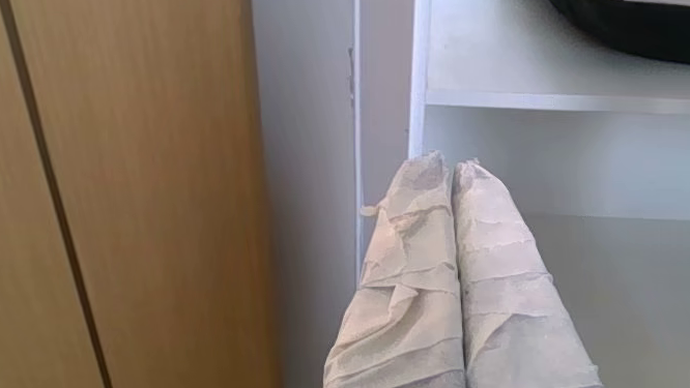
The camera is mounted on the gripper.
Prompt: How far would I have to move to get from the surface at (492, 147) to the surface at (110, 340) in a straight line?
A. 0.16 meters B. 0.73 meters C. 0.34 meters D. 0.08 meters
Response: B

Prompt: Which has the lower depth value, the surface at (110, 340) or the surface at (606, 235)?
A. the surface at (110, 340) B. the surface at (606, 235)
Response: A

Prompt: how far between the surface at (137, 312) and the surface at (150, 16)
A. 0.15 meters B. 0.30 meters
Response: B

